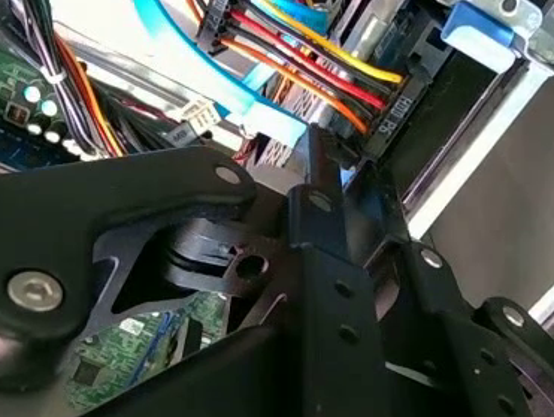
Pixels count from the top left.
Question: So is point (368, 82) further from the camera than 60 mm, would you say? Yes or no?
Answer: yes

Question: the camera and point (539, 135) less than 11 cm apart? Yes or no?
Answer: no

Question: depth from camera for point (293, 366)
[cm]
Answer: 7.7 cm

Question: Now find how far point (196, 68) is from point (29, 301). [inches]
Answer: 3.7 in

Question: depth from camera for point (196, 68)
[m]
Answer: 0.150 m

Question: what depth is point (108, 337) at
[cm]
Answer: 37.9 cm

